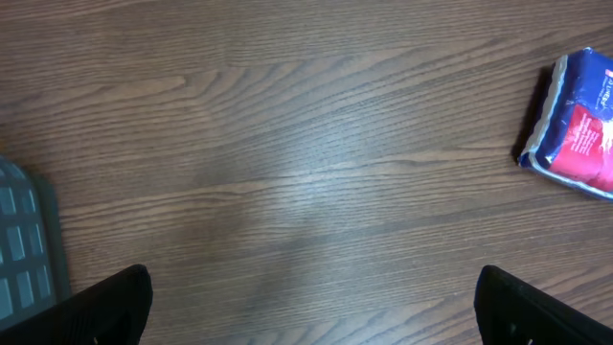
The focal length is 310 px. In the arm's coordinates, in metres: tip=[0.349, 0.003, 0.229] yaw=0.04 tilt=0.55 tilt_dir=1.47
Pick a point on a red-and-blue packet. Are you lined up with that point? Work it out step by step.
Red-and-blue packet: pixel (567, 153)
Where the gripper would land: (288, 224)
Gap right in the image ≈ 0.273 m
Gap up in the image ≈ 0.072 m
Image right, in the arm's axes = (cos(yaw), sin(yaw)) = (cos(0.04), sin(0.04)) = (0.999, 0.040)
Image up, in the arm's axes = (-sin(yaw), cos(yaw)) = (-0.040, 0.999)
Move = gap right · image right + gap up · image up = 0.273 · (0.999, 0.040) + 0.072 · (-0.040, 0.999) = (0.270, 0.083) m
New position = tip + move = (0.349, 0.003) + (0.270, 0.083) = (0.619, 0.086) m
Length of the move = √(0.270² + 0.083²) = 0.282 m
Lined up (within 0.02 m)? 0.282 ≥ 0.02, so no
